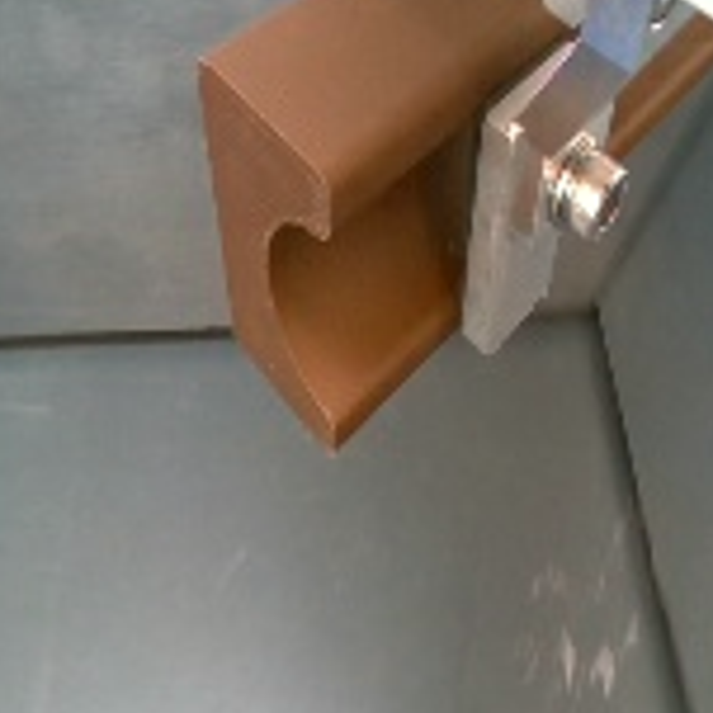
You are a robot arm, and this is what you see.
Query: How far away from the viewer does the spot at (x=233, y=148) sit?
Result: approx. 0.109 metres
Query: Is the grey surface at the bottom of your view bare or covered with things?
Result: The grey surface is bare, apart from a few marks and reflections.
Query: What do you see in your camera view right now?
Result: A brown block with a curved hollow cut into it is next to a metal piece with a bolt, in front of plain grey surfaces.
Query: quick check: the grey floor @ (x=271, y=630) or the arch @ (x=356, y=195) closer to cam?
Result: the arch
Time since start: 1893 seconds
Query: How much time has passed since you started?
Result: 1893 seconds have passed since the start.
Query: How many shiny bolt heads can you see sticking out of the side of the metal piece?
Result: Just one.
Query: Tell me the distance from the viewpoint to the spot at (x=106, y=432).
Result: approx. 0.346 metres
